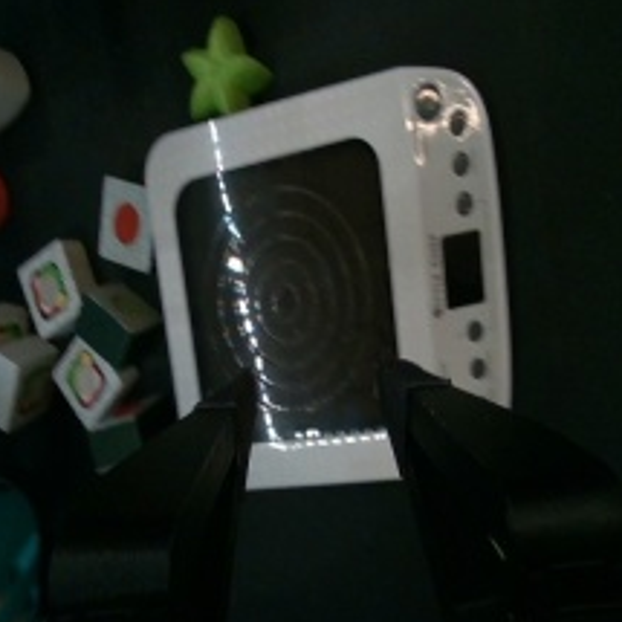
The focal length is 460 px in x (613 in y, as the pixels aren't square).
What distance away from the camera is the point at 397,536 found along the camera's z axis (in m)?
0.256

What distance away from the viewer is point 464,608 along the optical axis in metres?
0.100

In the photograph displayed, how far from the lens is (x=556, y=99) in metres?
0.213

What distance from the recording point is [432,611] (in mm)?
256

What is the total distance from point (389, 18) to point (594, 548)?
8.10 inches

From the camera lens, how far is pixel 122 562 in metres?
0.069

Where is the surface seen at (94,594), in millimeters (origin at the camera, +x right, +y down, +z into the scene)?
(-33, 32, 68)

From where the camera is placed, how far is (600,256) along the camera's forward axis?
218mm

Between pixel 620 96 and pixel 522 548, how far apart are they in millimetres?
203

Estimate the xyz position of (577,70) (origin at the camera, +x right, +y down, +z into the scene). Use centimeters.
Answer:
(12.4, -8.4, 21.0)

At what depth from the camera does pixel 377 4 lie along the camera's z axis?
225mm

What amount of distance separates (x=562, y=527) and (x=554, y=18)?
0.662 ft

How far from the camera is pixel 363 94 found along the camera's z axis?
20.7 centimetres

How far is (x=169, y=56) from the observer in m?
0.252

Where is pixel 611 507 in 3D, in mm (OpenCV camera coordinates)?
(48, 24, 73)
